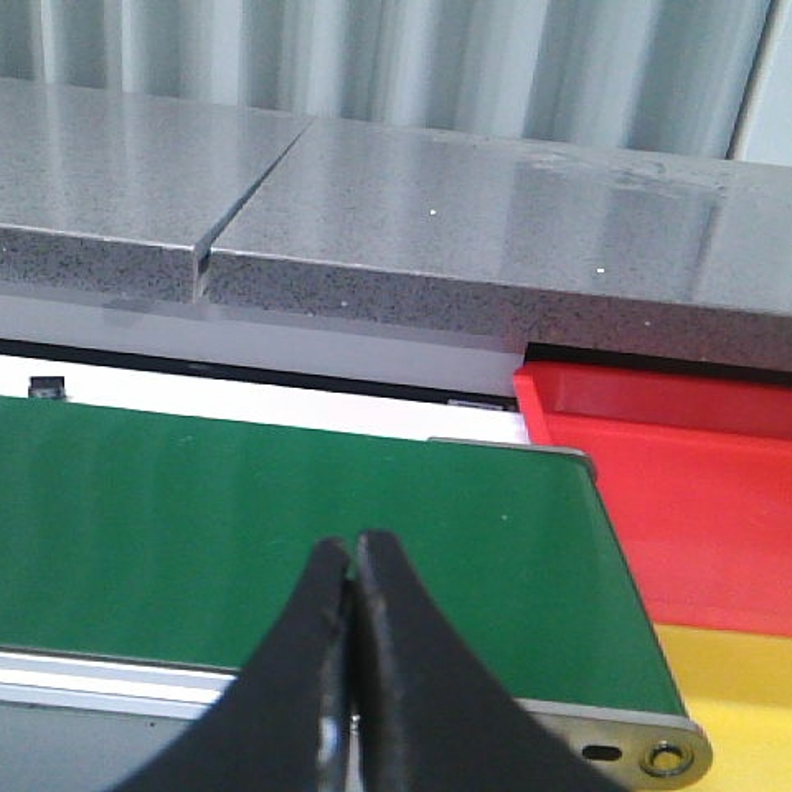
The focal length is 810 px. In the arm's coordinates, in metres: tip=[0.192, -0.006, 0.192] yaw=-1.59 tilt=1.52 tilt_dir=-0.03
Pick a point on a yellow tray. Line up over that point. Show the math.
Yellow tray: pixel (789, 710)
Where the gripper would land: below the image
Gap right in the image ≈ 0.185 m
Gap up in the image ≈ 0.161 m
Image right, in the arm's axes = (cos(yaw), sin(yaw)) = (cos(-1.59), sin(-1.59)) = (-0.019, -1.000)
Image up, in the arm's axes = (-sin(yaw), cos(yaw)) = (1.000, -0.019)
Move = gap right · image right + gap up · image up = 0.185 · (-0.019, -1.000) + 0.161 · (1.000, -0.019) = (0.157, -0.188) m
New position = tip + move = (0.192, -0.006) + (0.157, -0.188) = (0.349, -0.194) m
Length of the move = √(0.157² + (-0.188)²) = 0.245 m
Already lined up (within 0.02 m)? 0.245 ≥ 0.02, so no
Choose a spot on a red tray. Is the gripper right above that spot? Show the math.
Red tray: pixel (741, 487)
Where the gripper would land: below the image
Gap right in the image ≈ 0.240 m
Gap up in the image ≈ 0.333 m
Image right, in the arm's axes = (cos(yaw), sin(yaw)) = (cos(-1.59), sin(-1.59)) = (-0.019, -1.000)
Image up, in the arm's axes = (-sin(yaw), cos(yaw)) = (1.000, -0.019)
Move = gap right · image right + gap up · image up = 0.240 · (-0.019, -1.000) + 0.333 · (1.000, -0.019) = (0.328, -0.246) m
New position = tip + move = (0.192, -0.006) + (0.328, -0.246) = (0.520, -0.252) m
Length of the move = √(0.328² + (-0.246)²) = 0.410 m
Lined up (within 0.02 m)? 0.410 ≥ 0.02, so no
